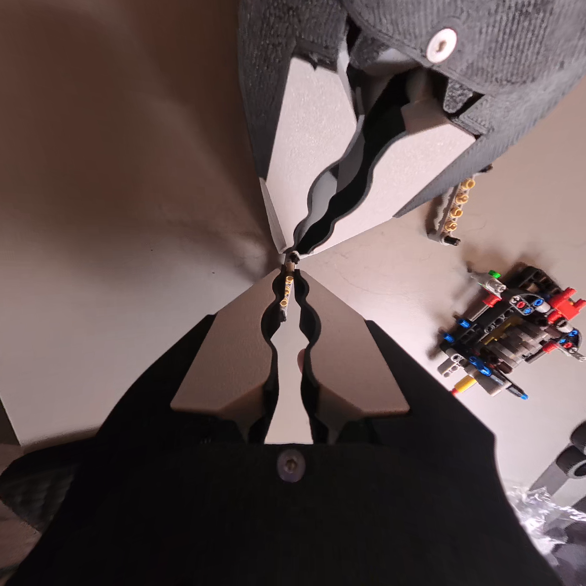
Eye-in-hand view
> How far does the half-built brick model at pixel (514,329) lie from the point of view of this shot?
Roughly 18.2 cm
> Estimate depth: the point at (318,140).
Roughly 8.3 cm
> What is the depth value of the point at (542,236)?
Roughly 17.5 cm
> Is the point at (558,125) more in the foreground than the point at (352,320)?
No
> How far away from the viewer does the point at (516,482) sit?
Roughly 30.9 cm
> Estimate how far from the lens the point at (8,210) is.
Roughly 14.2 cm
